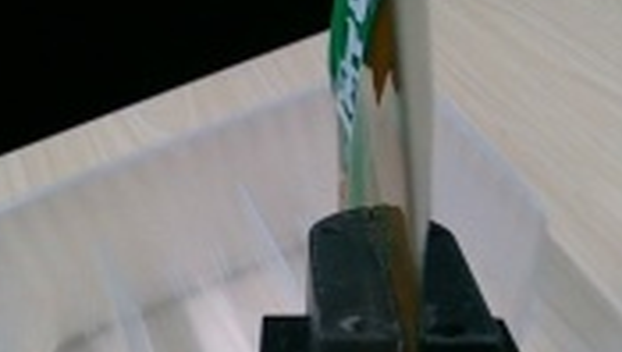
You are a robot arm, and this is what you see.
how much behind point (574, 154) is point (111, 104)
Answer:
61.2 centimetres
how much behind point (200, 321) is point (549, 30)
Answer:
14.2 centimetres
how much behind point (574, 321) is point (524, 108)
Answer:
11.6 centimetres
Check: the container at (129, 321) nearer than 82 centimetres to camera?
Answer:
yes
